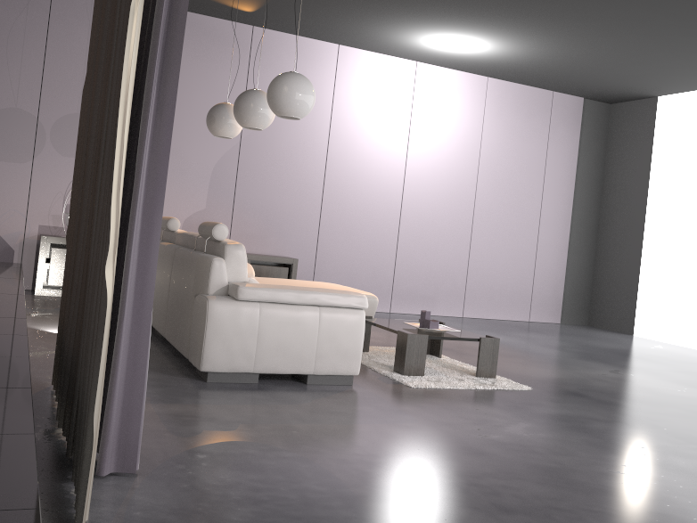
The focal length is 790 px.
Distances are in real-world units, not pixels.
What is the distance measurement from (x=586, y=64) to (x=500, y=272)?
2800 millimetres

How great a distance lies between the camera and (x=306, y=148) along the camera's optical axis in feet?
28.9

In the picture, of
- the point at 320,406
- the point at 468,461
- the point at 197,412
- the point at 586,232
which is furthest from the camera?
the point at 586,232

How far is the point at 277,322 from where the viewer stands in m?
4.38

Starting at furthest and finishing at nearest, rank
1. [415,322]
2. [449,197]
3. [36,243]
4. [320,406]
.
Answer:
1. [449,197]
2. [36,243]
3. [415,322]
4. [320,406]

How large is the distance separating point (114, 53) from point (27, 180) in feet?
18.2

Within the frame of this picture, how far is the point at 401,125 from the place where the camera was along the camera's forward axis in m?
9.23

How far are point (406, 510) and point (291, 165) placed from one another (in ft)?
21.3

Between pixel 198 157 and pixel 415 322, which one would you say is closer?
pixel 415 322

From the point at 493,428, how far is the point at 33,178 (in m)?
5.66

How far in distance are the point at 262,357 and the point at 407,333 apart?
1083mm

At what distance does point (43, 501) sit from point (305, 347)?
7.16 ft

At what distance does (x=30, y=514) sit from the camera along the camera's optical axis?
1484 millimetres

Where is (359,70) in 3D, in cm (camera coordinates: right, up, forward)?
(13, 219, 899)

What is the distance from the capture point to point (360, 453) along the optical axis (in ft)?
10.5

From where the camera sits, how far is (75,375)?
2926 millimetres

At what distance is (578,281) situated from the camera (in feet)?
34.1

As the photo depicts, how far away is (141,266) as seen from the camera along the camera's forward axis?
2.60 m

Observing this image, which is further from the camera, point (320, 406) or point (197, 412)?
point (320, 406)

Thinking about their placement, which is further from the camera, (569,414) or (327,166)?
(327,166)

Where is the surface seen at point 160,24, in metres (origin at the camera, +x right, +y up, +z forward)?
(-0.60, 0.77, 2.55)

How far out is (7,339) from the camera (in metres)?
3.28

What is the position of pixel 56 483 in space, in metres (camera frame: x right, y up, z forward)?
(-0.91, -0.69, 2.54)
